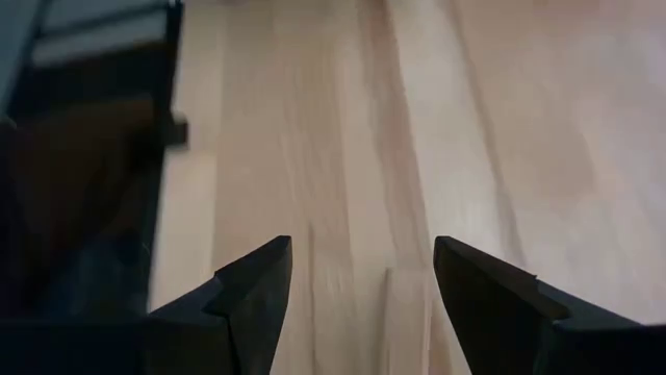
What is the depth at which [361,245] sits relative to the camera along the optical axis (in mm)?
202

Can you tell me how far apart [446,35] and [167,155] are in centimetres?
22.6

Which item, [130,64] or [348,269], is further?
[130,64]

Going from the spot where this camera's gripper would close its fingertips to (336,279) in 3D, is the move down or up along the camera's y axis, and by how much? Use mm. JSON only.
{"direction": "down", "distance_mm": 35}

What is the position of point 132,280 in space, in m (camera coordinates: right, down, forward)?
(-0.138, 0.063, 0.228)

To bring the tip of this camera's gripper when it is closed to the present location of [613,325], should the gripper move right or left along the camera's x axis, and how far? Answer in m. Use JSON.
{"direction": "right", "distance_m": 0.034}

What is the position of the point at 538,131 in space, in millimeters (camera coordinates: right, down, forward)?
(121, -34, 199)

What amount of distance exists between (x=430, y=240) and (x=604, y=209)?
3.61 inches

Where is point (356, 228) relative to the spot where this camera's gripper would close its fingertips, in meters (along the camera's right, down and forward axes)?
(0.003, 0.006, 0.097)

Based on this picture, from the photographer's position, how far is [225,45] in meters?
0.286

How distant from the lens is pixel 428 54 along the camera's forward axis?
0.235 meters

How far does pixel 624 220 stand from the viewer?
0.173 m

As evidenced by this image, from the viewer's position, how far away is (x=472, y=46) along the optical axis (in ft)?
0.750

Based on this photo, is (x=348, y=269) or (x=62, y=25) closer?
(x=348, y=269)

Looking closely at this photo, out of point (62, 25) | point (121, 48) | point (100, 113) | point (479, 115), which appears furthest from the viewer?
point (62, 25)

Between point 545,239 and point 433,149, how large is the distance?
0.260ft

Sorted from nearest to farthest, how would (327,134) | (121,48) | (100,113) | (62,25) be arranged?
(327,134) → (100,113) → (121,48) → (62,25)

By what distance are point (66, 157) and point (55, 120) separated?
1.93 inches

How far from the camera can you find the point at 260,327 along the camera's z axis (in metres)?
0.073

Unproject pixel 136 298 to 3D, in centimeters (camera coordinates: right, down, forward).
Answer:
(-13.2, 7.3, 22.3)

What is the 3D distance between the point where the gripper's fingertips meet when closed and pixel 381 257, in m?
0.091

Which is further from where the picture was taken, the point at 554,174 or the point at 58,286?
the point at 58,286

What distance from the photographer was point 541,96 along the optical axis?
0.675 ft

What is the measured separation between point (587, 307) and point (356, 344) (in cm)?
14.3

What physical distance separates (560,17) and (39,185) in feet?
1.373

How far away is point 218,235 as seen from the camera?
22.6cm

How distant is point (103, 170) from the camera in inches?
10.61
